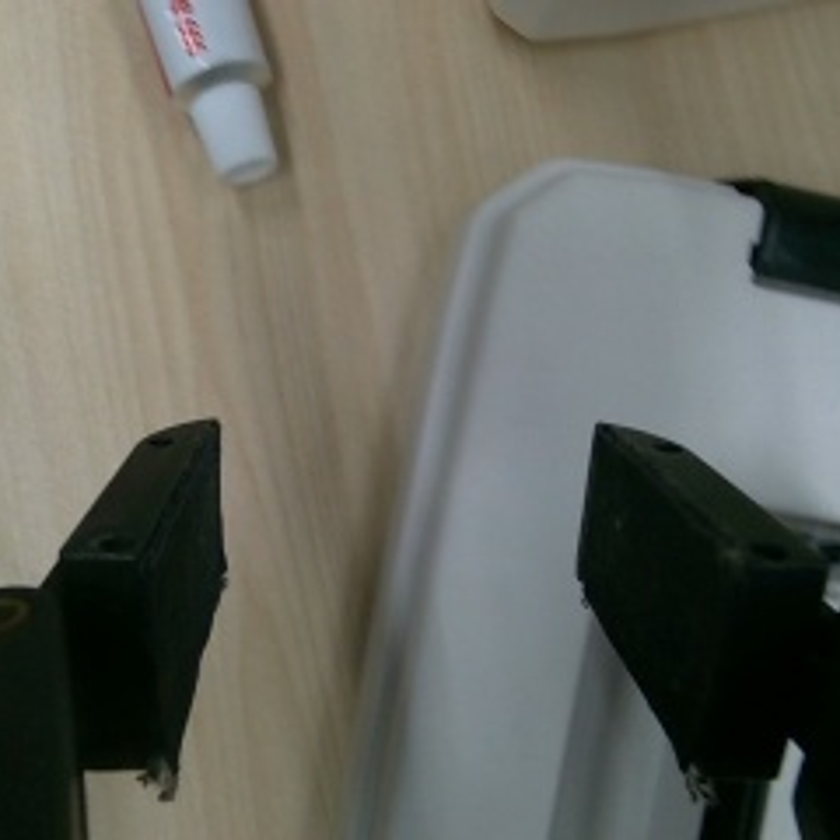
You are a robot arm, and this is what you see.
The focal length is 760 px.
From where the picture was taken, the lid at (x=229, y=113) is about 15 cm away.
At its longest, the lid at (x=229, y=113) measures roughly 2 cm.
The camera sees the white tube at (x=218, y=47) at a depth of 15 cm.
